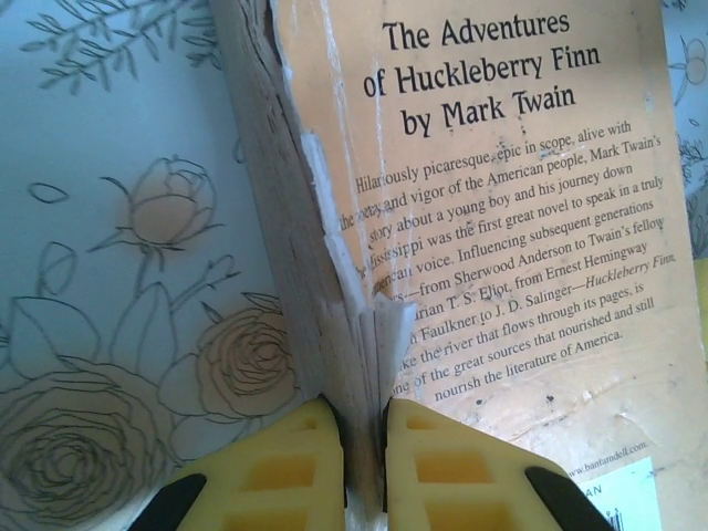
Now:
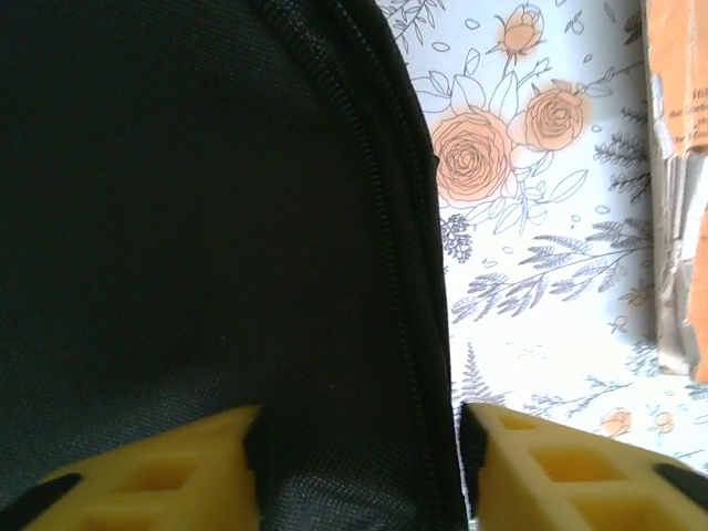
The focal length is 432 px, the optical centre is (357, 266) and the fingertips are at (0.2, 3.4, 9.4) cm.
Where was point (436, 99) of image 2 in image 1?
out of view
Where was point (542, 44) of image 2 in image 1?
[216, 231]
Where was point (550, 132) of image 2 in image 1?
[250, 385]
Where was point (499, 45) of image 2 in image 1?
[121, 235]
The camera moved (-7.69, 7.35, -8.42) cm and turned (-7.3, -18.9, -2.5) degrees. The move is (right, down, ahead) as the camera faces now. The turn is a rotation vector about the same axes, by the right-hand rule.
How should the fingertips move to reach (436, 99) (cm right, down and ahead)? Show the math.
Match in image 1: out of view, so can't triangulate
Depth ≈ 18.4 cm
Right of the camera = (x − centre x) × depth / focal length = (436 − 357) × 18.4 / 432 = 3.4 cm
Down from the camera = (y − centre y) × depth / focal length = (99 − 266) × 18.4 / 432 = -7.1 cm
Offset = (right, down, depth) − fingertips = (3.4, -7.1, 18.4) − (0.2, 3.4, 9.4) = (3.2, -10.5, 9.0) cm
Is that point where the fingertips would close? no
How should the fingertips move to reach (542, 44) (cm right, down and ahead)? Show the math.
Match in image 1: (216, 231)
Lens distortion: small
Without the rotation = (216, 231) rotated by (7.3, 18.9, 2.5) degrees = (365, 174)
Disparity in x = 365 − 542 = -177 px
Pixels from centre = 365 − 357 = 8 px
Depth = (focal length × move right − pixels from centre × move ahead) / disparity = (432 × (-7.69) − 8 × (-8.42)) / (-177) = (-3322.08 − (-67.36)) / (-177) = -3254.72 / (-177) = 18.4 cm
Right of the camera = (x − centre x) × depth / focal length = (542 − 357) × 18.4 / 432 = 7.9 cm
Down from the camera = (y − centre y) × depth / focal length = (44 − 266) × 18.4 / 432 = -9.5 cm
Offset = (right, down, depth) − fingertips = (7.9, -9.5, 18.4) − (0.2, 3.4, 9.4) = (7.7, -12.9, 9.0) cm
Is that point where the fingertips would close? no
